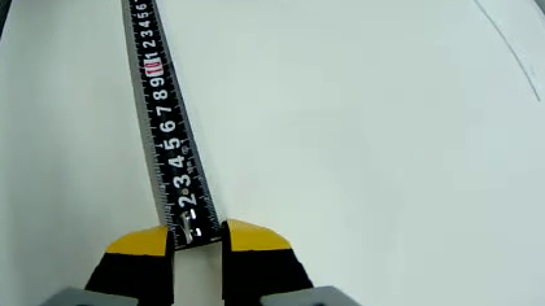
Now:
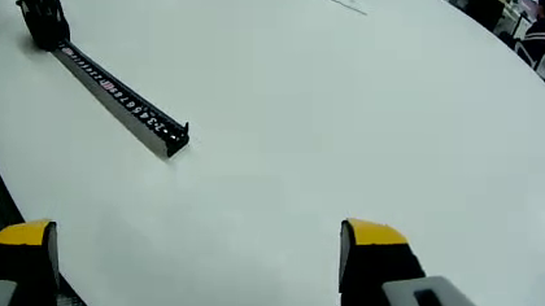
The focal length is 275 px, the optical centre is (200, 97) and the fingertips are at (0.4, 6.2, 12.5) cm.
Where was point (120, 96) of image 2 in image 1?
[160, 99]
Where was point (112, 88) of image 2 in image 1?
[157, 77]
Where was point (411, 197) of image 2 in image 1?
out of view
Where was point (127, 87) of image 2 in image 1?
[180, 86]
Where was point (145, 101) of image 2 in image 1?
[190, 133]
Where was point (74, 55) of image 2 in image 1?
out of view
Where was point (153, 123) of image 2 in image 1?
[182, 184]
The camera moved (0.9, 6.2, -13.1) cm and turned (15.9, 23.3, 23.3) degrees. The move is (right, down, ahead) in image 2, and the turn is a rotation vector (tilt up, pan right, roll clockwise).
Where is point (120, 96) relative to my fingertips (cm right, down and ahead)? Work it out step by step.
In image 1: (160, 99)
Lens distortion: small
With the camera's turn undone = (160, 99) rotated by (-15.9, -23.3, -23.3) degrees = (51, 229)
Disparity in y = 229 − 96 = 133 px
Pixels from centre = 229 − 97 = 132 px
Depth = (focal length × move down − pixels from centre × move ahead) ÷ disparity = (275 × 6.2 − 132 × (-13.1)) ÷ 133 = (1705 − (-1729.2)) ÷ 133 = 3434.2 ÷ 133 = 25.8 cm
Right of the camera ≈ -7.8 cm
Down from the camera ≈ -0.1 cm
Offset = (right, down, depth) − fingertips = (-7.8, -0.1, 25.8) − (0.4, 6.2, 12.5) = (-8.2, -6.3, 13.3) cm
Between the fingers? no
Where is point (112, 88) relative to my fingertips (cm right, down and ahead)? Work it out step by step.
In image 1: (157, 77)
Lens distortion: small
With the camera's turn undone = (157, 77) rotated by (-15.9, -23.3, -23.3) degrees = (38, 205)
Disparity in y = 205 − 88 = 117 px
Pixels from centre = 205 − 97 = 108 px
Depth = (focal length × move down − pixels from centre × move ahead) ÷ disparity = (275 × 6.2 − 108 × (-13.1)) ÷ 117 = (1705 − (-1414.8)) ÷ 117 = 3119.8 ÷ 117 = 26.7 cm
Right of the camera ≈ -8.9 cm
Down from the camera ≈ -0.8 cm
Offset = (right, down, depth) − fingertips = (-8.9, -0.8, 26.7) − (0.4, 6.2, 12.5) = (-9.3, -7.0, 14.2) cm
Between the fingers? no
